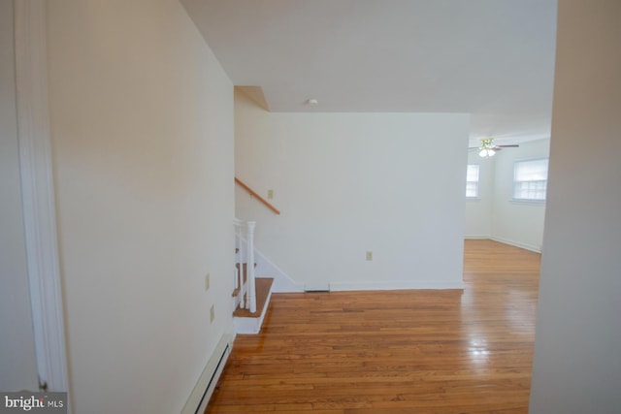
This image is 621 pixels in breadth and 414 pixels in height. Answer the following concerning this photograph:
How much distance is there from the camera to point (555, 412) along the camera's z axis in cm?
82

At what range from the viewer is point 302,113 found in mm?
3211

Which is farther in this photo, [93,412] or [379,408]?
[379,408]

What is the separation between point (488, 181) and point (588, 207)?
6.92 metres

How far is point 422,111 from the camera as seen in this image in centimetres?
322

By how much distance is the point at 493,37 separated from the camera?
1590mm

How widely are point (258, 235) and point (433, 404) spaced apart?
2.41 meters

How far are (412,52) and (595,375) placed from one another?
6.23ft

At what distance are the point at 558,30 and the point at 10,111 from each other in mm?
1523

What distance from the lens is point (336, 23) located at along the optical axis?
4.76ft

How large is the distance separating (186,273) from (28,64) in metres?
1.10

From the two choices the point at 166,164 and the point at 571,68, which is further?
the point at 166,164

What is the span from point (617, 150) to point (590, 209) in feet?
0.55

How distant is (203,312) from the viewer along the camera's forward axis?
5.40 ft

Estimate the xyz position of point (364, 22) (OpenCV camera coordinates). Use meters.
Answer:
(0.31, -1.05, 1.44)

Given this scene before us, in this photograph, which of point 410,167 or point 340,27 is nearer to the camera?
point 340,27

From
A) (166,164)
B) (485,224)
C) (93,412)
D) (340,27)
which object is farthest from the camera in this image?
(485,224)

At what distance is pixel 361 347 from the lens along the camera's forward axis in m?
2.15

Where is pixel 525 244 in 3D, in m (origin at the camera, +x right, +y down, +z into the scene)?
(4.78, 0.84, 5.62)

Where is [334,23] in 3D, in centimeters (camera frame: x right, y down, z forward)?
(14, -105, 145)

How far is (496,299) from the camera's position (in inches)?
124

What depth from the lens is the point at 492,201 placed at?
653 centimetres

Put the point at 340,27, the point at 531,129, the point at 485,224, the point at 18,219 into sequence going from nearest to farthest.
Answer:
the point at 18,219
the point at 340,27
the point at 531,129
the point at 485,224
